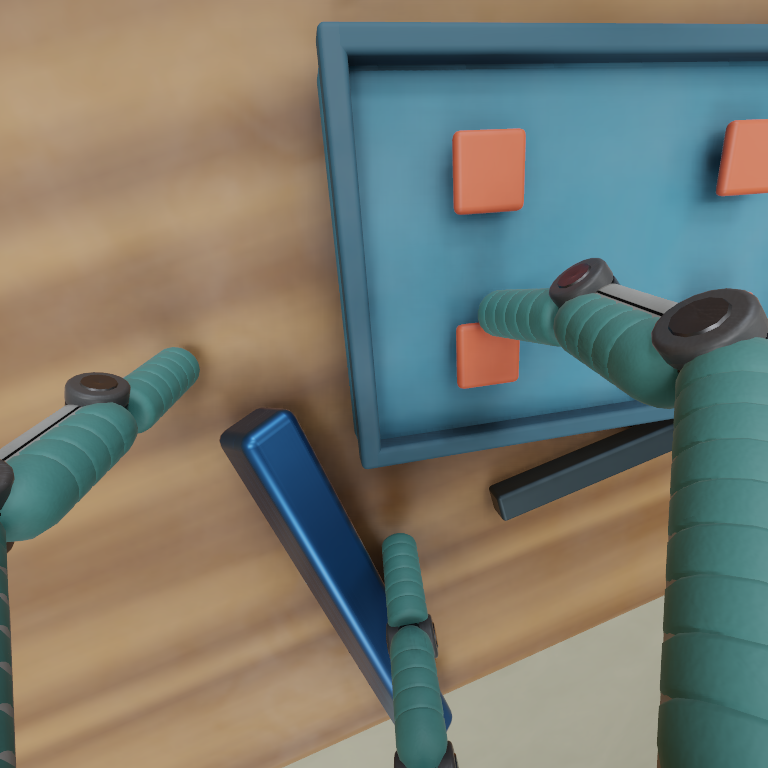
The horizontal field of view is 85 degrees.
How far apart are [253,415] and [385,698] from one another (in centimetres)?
15.5

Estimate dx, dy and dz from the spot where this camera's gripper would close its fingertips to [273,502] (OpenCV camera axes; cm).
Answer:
(-3.3, 3.1, -1.3)

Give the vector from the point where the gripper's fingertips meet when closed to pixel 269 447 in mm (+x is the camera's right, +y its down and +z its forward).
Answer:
(-33, 10, -19)

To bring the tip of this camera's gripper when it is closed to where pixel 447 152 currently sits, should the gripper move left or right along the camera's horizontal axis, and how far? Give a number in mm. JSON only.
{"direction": "right", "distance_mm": 29}

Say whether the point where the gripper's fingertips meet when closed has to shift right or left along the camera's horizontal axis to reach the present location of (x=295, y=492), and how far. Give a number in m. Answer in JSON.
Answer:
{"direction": "left", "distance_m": 0.025}

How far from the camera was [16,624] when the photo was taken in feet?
0.590

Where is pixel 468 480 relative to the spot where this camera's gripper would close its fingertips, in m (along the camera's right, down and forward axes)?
(0.048, 0.035, 0.036)

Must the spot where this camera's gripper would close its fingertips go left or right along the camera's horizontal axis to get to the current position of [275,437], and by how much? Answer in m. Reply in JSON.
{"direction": "left", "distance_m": 0.031}

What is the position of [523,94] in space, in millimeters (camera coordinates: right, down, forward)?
(46, -96, 138)

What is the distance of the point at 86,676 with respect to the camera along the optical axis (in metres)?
0.194

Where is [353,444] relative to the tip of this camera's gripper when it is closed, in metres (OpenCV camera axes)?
(-0.006, 0.015, 0.018)

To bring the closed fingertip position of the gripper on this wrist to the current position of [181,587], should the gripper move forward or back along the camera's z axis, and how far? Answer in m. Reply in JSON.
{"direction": "forward", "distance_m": 0.023}

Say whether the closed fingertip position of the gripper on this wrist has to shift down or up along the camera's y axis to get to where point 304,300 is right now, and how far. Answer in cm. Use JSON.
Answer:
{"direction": "up", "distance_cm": 4.4}

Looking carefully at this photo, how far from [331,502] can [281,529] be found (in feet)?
0.071

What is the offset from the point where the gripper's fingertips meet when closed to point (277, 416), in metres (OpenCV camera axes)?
(-0.031, 0.000, -0.014)

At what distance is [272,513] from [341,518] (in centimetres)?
2.8

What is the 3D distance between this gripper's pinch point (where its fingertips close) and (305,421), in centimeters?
2.8

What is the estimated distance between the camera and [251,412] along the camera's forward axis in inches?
6.50

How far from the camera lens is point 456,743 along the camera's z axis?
5.210 ft

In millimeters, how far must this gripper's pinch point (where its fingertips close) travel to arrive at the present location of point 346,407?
15
